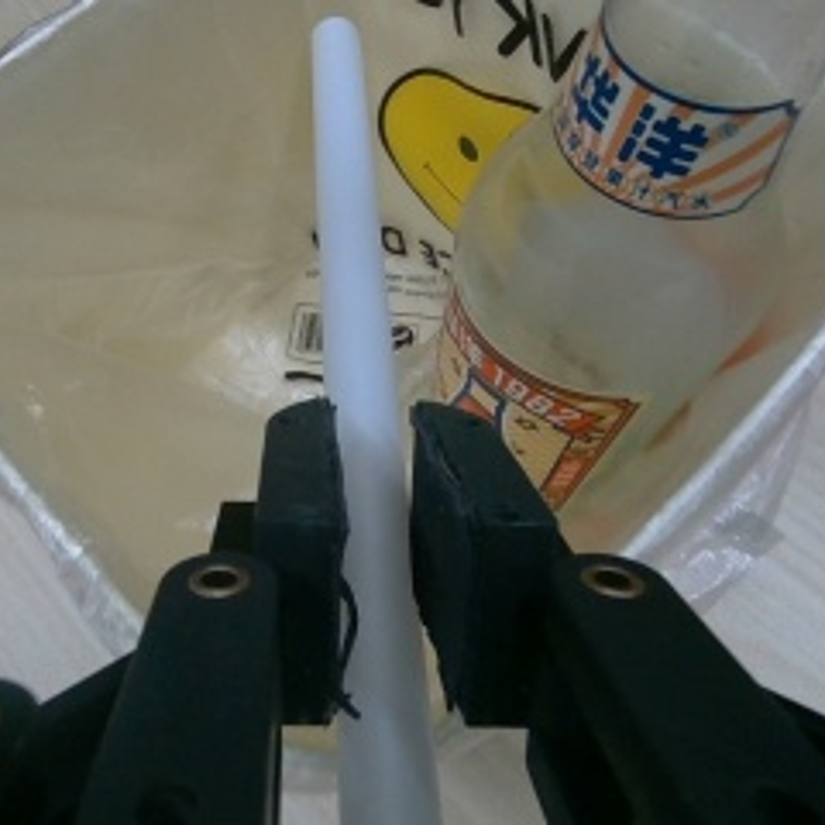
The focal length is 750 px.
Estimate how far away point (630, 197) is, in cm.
11.5
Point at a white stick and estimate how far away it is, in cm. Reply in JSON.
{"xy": [386, 764], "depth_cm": 8.5}
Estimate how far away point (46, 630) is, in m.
0.253
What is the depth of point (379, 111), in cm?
23.9
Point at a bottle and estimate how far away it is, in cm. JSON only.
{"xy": [617, 287], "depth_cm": 12.7}
